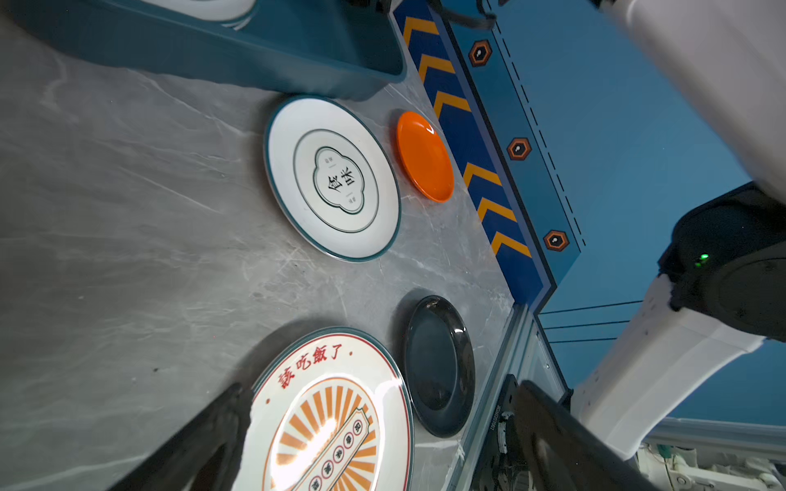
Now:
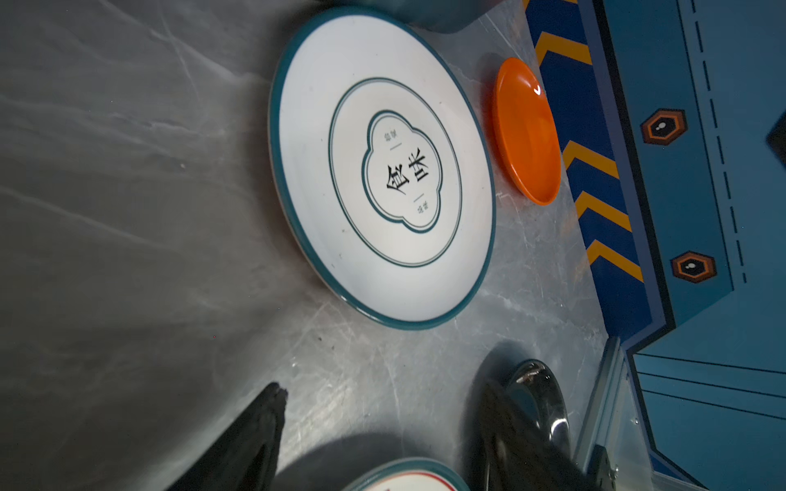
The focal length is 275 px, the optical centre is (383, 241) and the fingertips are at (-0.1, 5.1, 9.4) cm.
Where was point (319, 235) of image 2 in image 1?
[293, 209]
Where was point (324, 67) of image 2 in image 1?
[288, 126]
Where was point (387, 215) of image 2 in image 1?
[330, 203]
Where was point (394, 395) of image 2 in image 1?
[342, 304]
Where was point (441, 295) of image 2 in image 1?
[367, 247]
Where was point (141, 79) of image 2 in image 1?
[202, 137]
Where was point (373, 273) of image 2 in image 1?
[323, 232]
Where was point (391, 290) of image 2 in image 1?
[335, 242]
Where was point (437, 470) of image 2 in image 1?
[364, 336]
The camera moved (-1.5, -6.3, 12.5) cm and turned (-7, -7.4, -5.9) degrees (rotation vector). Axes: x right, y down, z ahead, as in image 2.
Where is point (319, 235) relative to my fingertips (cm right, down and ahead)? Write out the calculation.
In image 1: (293, 209)
Lens distortion: small
With the camera's turn undone = (293, 209) rotated by (7, 7.4, 5.9) degrees = (335, 169)
Disparity in y = 169 − 235 = -66 px
Pixels from centre = 169 − 241 = -72 px
Depth = (focal length × move down − pixels from centre × move ahead) / disparity = (275 × (-6.3) − (-72) × 12.5) / (-66) = (-1732.5 − (-900)) / (-66) = -832.5 / (-66) = 12.6 cm
Right of the camera = (x − centre x) × depth / focal length = (319 − 383) × 12.6 / 275 = -2.9 cm
Down from the camera = (y − centre y) × depth / focal length = (235 − 241) × 12.6 / 275 = -0.3 cm
From the fingertips = (right, down, depth) − fingertips = (-2.9, -0.3, 12.6) − (-0.1, 5.1, 9.4) = (-2.8, -5.4, 3.2) cm
Is that point where the fingertips would close? no
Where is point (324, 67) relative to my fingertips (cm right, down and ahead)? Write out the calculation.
In image 1: (288, 126)
Lens distortion: small, but non-square pixels can throw off triangulation
Depth ≈ 14.8 cm
Right of the camera ≈ -3.2 cm
Down from the camera ≈ -8.7 cm
From the fingertips = (right, down, depth) − fingertips = (-3.2, -8.7, 14.8) − (-0.1, 5.1, 9.4) = (-3.1, -13.8, 5.4) cm
Is that point where the fingertips would close? no
